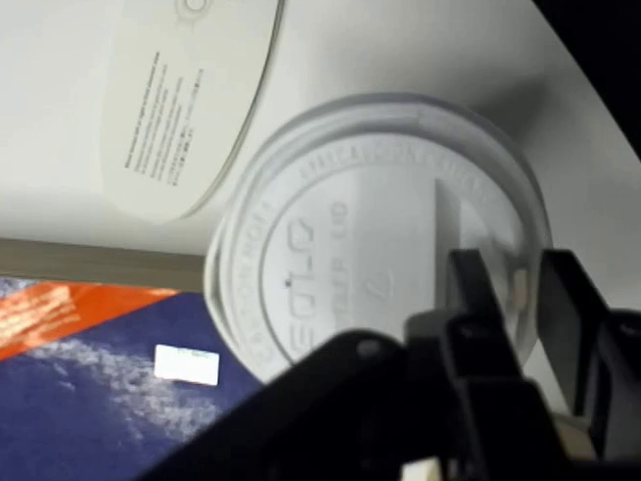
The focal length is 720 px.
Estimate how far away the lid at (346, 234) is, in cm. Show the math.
Actual span ≈ 8.6 cm
Endpoints: (212, 247), (545, 217)
Apparent span = √((545 − 212)² + (247 − 217)²) = 334 px
Depth = focal length × actual span / apparent span = 720 × 8.6 / 334 = 18.5 cm
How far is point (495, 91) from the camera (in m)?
0.30
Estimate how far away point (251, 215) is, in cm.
18.1
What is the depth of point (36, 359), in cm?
29.7
